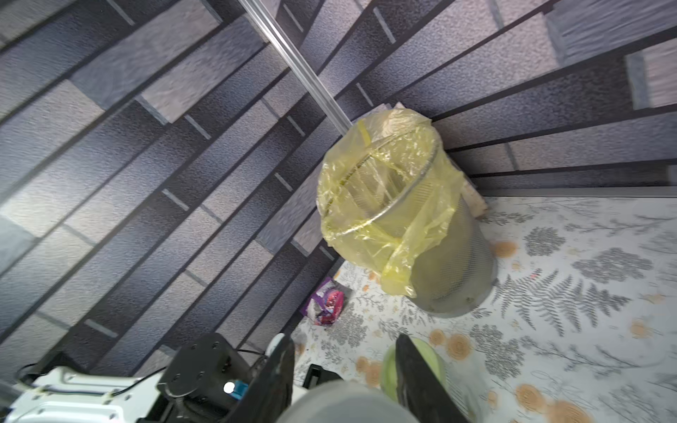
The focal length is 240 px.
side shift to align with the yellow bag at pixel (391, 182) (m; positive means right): 0.103
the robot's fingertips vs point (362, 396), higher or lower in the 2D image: higher
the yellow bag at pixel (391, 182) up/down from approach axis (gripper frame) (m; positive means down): 0.084
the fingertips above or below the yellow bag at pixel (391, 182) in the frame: below
